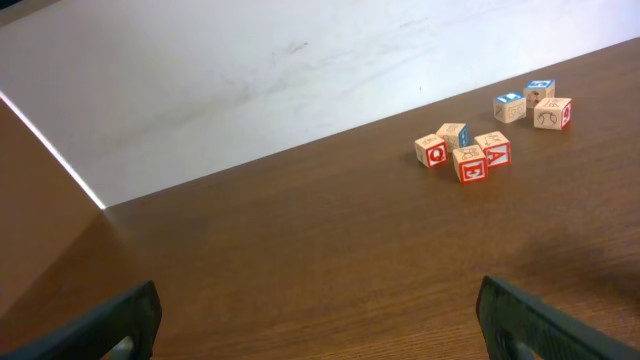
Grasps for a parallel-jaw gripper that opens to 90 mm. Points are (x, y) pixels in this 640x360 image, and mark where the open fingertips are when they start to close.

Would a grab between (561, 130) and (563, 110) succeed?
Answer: Yes

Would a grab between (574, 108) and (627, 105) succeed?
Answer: No

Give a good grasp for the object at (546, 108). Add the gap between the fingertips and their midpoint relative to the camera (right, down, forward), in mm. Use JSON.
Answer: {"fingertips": [[525, 119], [581, 120]], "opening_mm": 61, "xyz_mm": [297, -78, 413]}

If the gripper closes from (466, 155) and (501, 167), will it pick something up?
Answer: Yes

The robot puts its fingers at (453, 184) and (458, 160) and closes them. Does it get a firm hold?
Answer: Yes

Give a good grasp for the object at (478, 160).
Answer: [[449, 172], [518, 162]]

